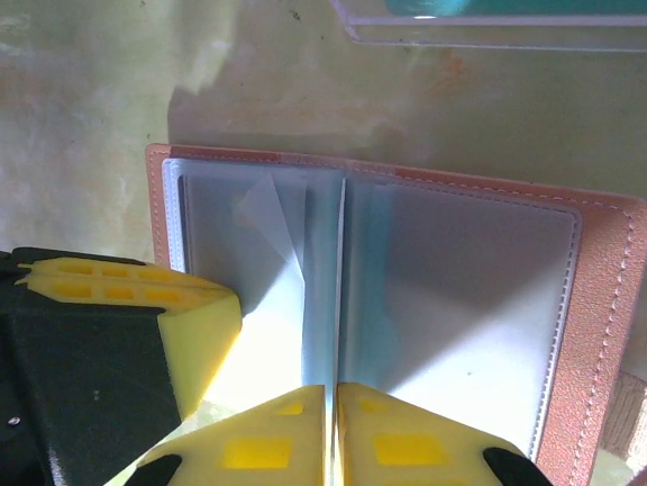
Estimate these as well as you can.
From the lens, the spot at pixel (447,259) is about 11.8 cm away.
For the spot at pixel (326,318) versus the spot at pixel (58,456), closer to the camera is the spot at pixel (58,456).
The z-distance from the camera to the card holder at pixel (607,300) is 10.1 cm.
